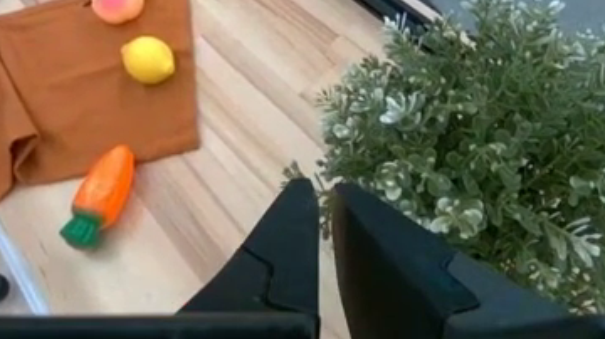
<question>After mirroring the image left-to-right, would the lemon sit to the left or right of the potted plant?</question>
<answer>Right</answer>
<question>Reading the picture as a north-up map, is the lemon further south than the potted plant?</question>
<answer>No</answer>
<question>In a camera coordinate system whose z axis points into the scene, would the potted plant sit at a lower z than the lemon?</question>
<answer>Yes</answer>
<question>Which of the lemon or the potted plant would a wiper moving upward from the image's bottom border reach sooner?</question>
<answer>The potted plant</answer>
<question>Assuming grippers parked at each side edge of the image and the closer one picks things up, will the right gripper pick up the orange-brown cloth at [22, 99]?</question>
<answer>No</answer>
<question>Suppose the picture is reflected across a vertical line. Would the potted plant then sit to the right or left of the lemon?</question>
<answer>Left</answer>
